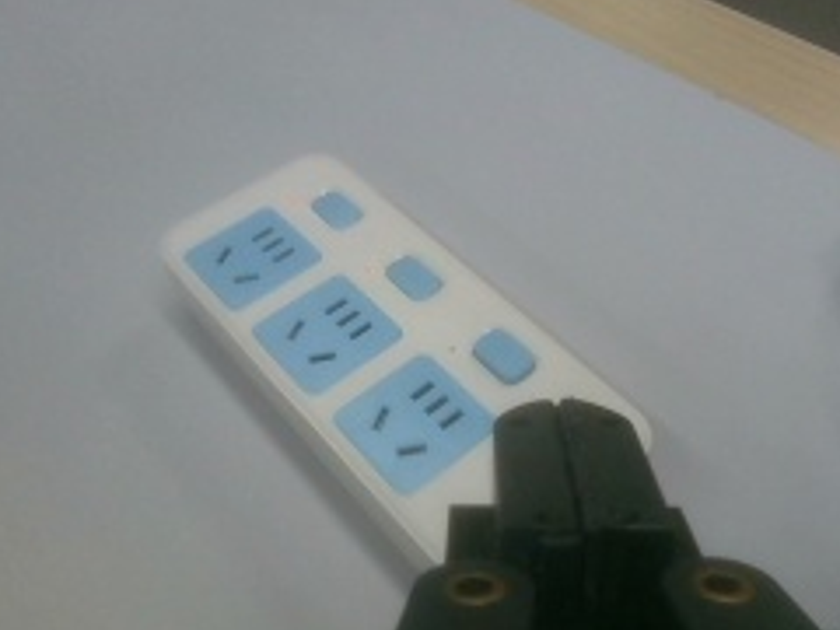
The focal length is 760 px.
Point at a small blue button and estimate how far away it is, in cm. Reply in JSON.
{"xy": [502, 351], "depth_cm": 22.1}
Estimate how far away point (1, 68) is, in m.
0.346
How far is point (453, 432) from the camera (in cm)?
20.9
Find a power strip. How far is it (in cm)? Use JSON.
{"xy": [372, 334], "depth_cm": 22.7}
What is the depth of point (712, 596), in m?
0.071
